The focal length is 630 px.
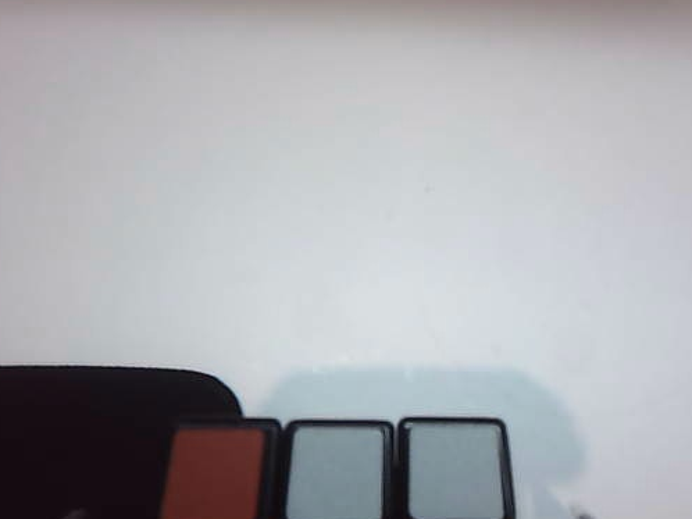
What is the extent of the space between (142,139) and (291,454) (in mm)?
146

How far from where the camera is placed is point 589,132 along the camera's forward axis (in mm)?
215

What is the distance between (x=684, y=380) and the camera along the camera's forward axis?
0.556 feet

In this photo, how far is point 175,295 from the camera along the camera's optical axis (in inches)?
7.42

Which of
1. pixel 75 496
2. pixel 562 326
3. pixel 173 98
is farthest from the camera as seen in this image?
pixel 173 98

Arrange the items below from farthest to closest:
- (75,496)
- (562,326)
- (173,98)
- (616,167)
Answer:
1. (173,98)
2. (616,167)
3. (562,326)
4. (75,496)

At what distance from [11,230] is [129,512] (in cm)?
9.8

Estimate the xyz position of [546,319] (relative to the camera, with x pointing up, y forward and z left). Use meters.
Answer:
(-0.017, 0.180, -0.058)

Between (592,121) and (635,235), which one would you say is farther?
(592,121)

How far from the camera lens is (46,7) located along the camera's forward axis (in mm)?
255

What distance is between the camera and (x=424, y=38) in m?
0.241

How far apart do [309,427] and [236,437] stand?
0.041 ft

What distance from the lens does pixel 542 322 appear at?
180 millimetres

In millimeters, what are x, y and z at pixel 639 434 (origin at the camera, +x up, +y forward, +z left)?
(-46, 162, -78)

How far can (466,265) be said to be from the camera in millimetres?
190

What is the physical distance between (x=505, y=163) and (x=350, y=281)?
2.68 inches

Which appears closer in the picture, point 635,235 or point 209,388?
point 209,388

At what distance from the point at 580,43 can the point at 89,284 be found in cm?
19.2

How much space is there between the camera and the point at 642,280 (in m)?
0.186

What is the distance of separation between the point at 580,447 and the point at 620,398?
1.9 cm

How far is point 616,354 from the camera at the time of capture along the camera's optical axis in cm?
17.4

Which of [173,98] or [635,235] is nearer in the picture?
[635,235]

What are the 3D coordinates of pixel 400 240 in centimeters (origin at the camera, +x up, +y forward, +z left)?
(0.6, 19.6, -1.7)
